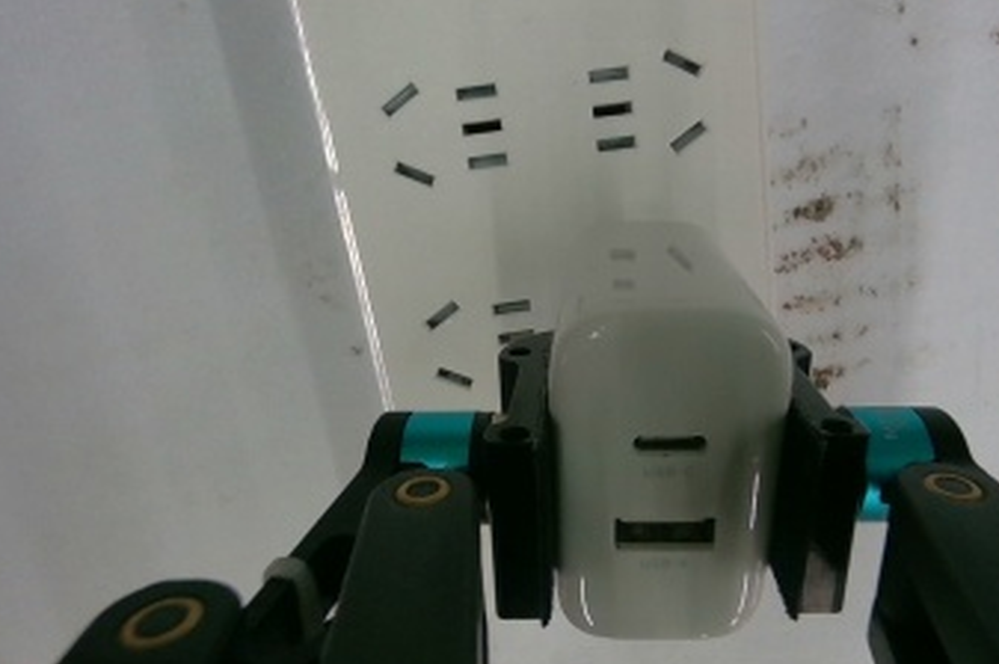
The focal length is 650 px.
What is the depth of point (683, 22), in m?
0.120
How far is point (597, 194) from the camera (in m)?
0.128
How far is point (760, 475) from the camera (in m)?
0.086
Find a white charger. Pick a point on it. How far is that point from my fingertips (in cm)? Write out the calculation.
Where the fingertips would meet: pixel (631, 383), depth ~ 11.2 cm
White charger: pixel (671, 360), depth ~ 8.0 cm
Ahead = object depth - fingertip depth = 8.0 - 11.2 = -3.2 cm
Right of the fingertips ~ 0.3 cm
Down from the fingertips ~ -0.5 cm
Straight-line distance = sqrt(ahead**2 + right**2 + down**2) = sqrt((-3.2)**2 + 0.3**2 + (-0.5)**2) = 3.3 cm
